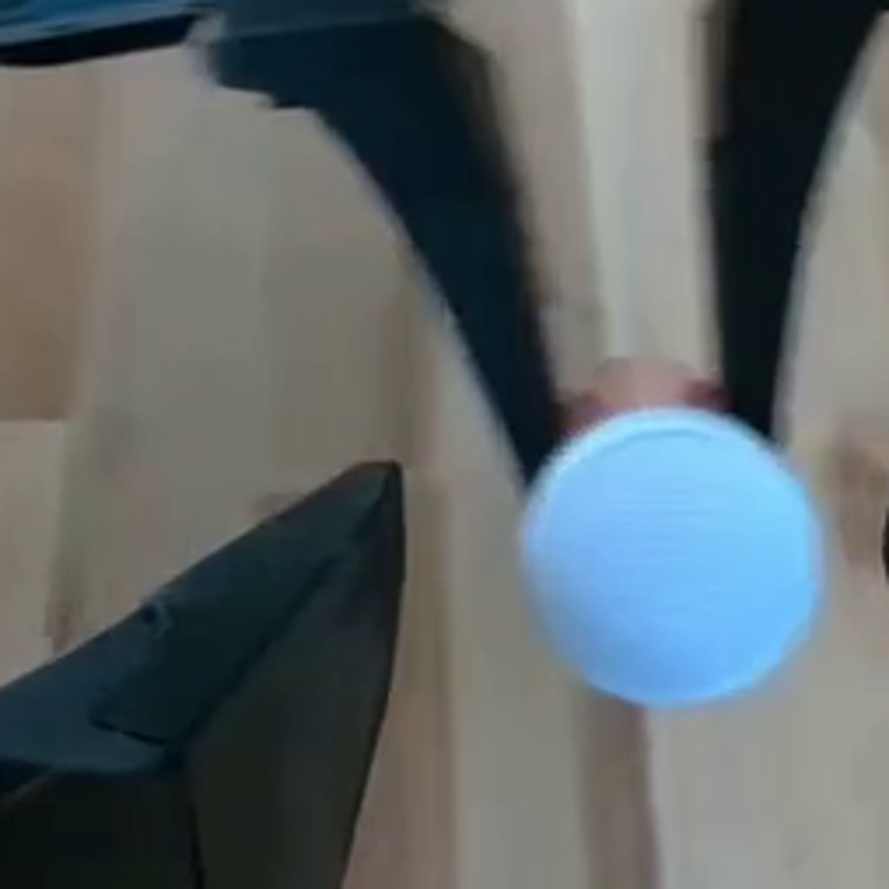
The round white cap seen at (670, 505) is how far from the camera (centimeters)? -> 10.8 cm.
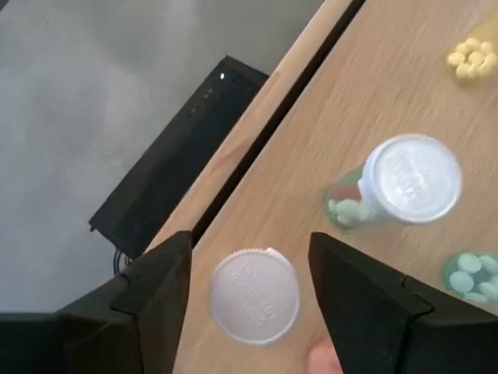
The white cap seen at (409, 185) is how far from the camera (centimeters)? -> 9.4 cm.
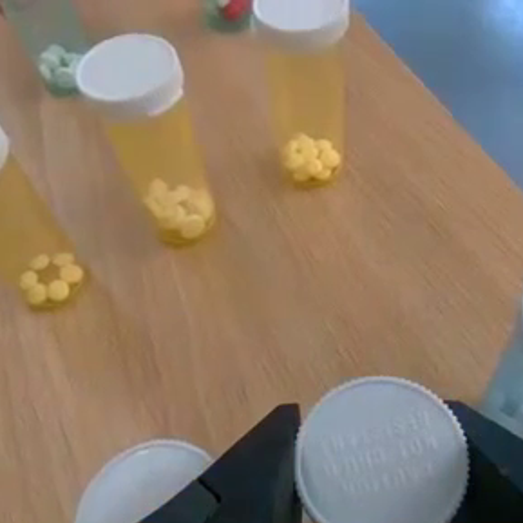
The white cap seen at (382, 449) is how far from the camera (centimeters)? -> 8.6 cm.
